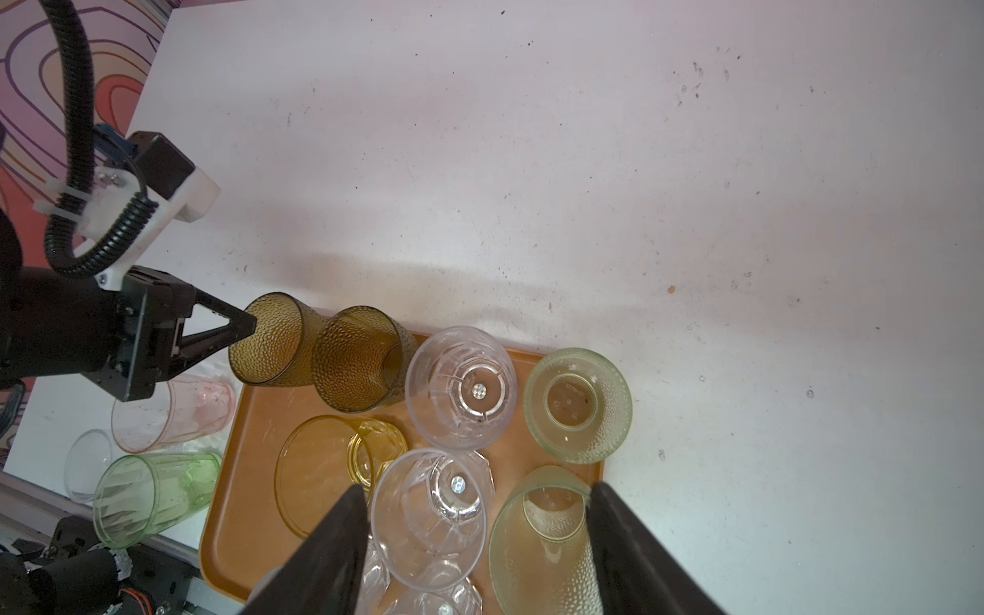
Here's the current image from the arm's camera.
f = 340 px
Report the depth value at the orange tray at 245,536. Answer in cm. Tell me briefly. I'd estimate 35.8 cm.
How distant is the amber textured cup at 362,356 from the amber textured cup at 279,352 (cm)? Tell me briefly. It comes to 7.2 cm.
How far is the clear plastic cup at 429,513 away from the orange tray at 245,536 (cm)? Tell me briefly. roughly 21.5 cm
